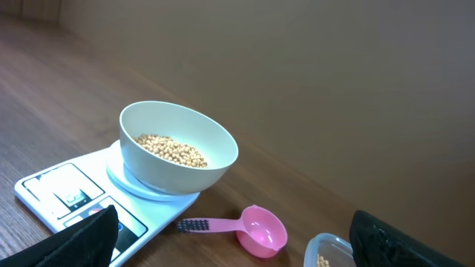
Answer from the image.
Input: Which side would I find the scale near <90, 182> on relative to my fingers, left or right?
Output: From what I can see, left.
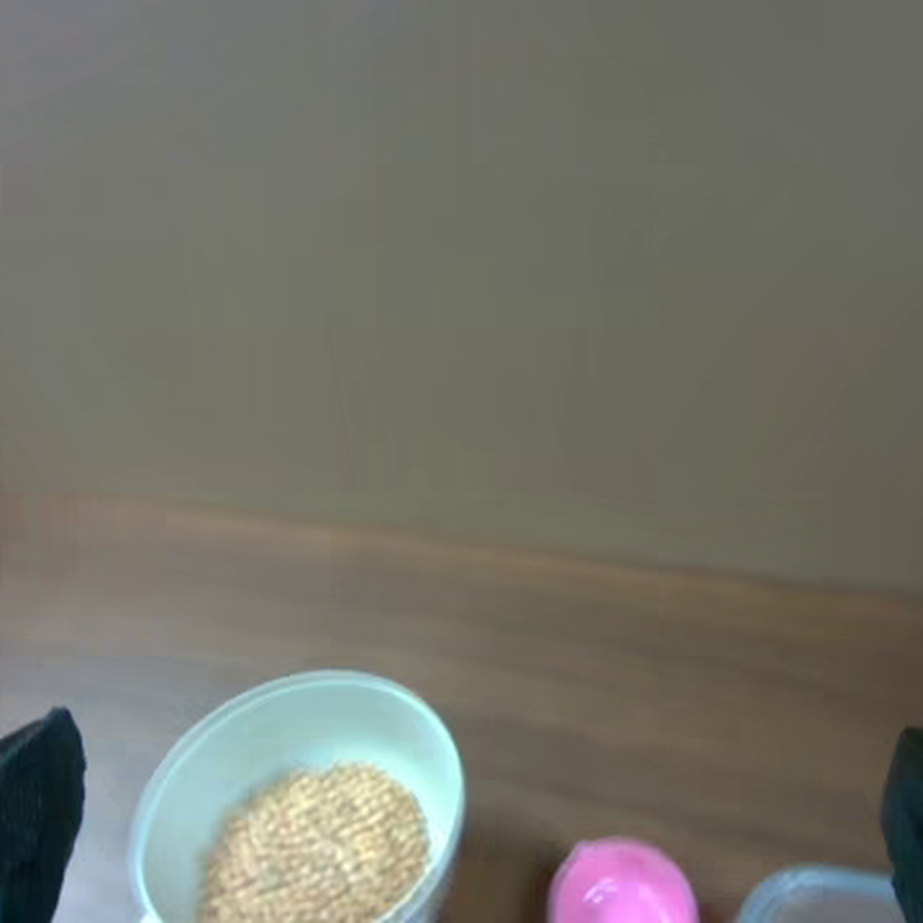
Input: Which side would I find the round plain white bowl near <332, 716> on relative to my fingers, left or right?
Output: From what I can see, left.
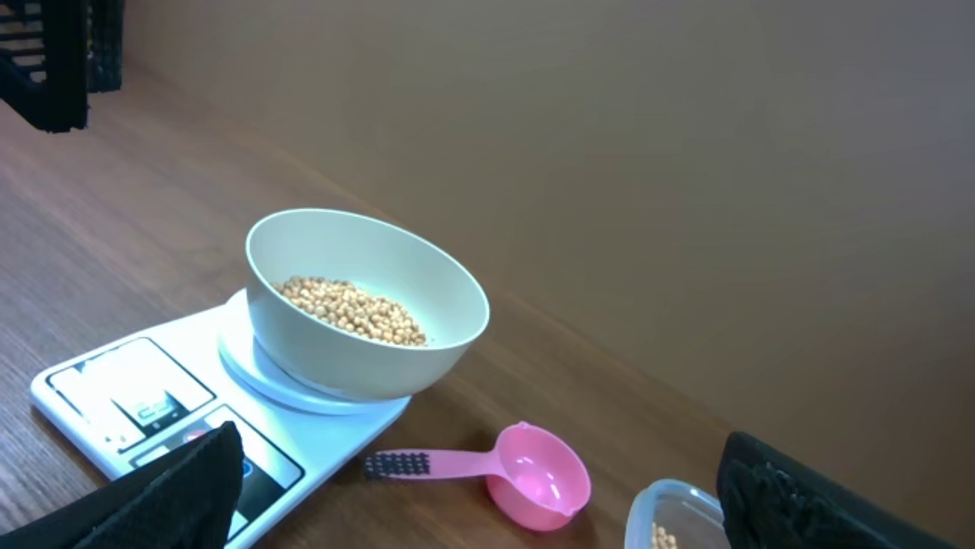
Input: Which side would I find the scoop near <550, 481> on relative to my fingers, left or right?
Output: From what I can see, right.
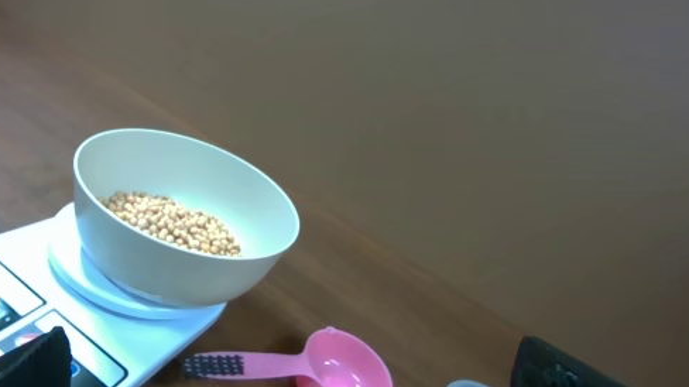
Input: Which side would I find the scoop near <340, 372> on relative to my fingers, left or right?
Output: From what I can see, right.
